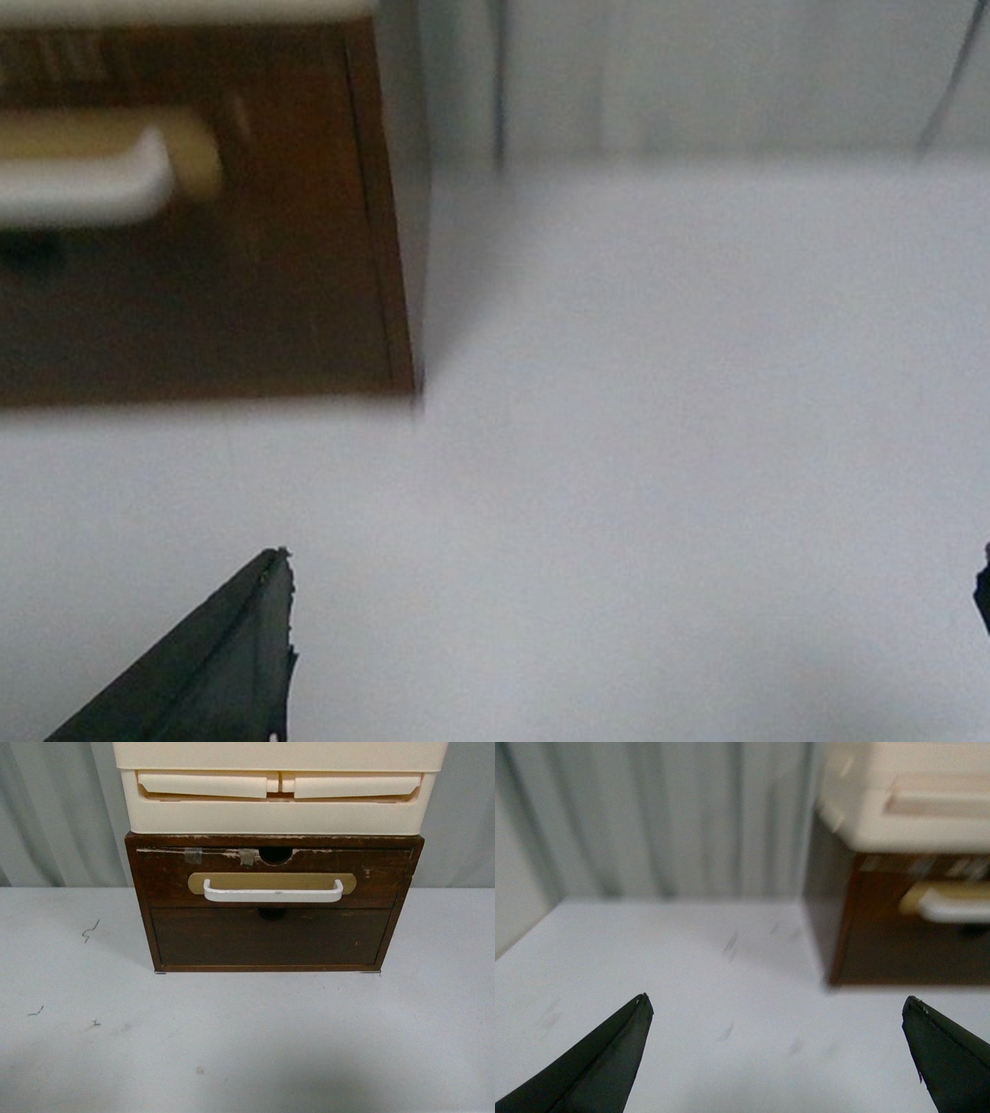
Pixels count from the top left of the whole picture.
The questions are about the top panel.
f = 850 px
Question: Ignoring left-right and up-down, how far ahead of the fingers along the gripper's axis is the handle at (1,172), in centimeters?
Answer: Approx. 25.1 centimeters.

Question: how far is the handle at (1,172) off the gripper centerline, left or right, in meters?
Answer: 0.221 meters left.

